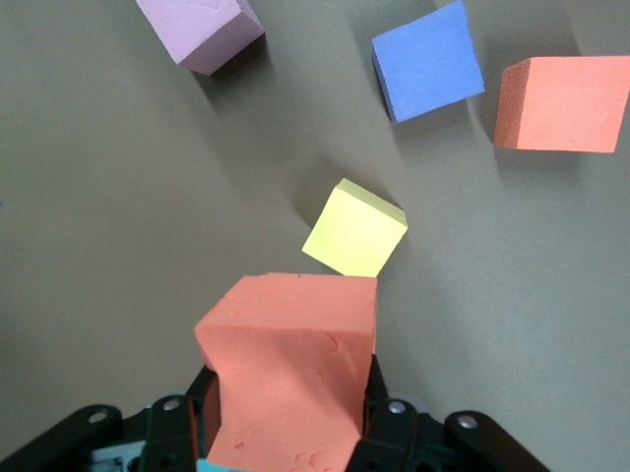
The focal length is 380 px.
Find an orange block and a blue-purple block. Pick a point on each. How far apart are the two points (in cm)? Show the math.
Orange block: at (561, 103), depth ≈ 25.1 cm
Blue-purple block: at (425, 59), depth ≈ 25.7 cm
Offset across the image ≈ 9.4 cm
Depth offset = 25.7 - 25.1 = 0.6 cm
Distance = sqrt(offset across the image^2 + depth offset^2) = sqrt(9.4^2 + 0.6^2) = 9.4 cm
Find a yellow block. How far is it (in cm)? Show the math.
Location: (357, 231)
Edge pixels: (321, 213), (391, 252)
Size in the image = sqrt((391 - 321)^2 + (252 - 213)^2) = 80 px
True size ≈ 6.2 cm
Depth = focal length * true size / size in the image = 380 * 6.2 / 80 = 29.4 cm
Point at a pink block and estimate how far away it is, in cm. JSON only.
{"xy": [202, 33], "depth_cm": 27.2}
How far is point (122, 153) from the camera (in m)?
0.37
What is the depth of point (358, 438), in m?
0.13
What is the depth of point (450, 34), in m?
0.25
